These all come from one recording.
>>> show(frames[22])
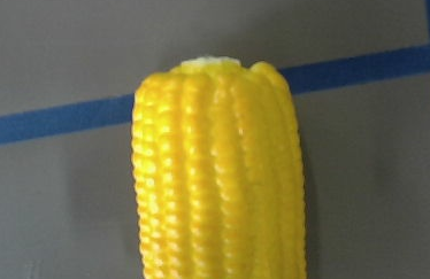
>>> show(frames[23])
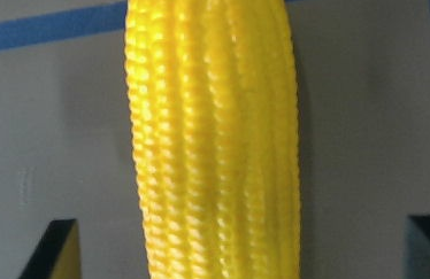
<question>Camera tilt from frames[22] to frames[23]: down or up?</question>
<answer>down</answer>
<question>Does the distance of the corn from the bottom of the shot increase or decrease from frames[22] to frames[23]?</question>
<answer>increase</answer>
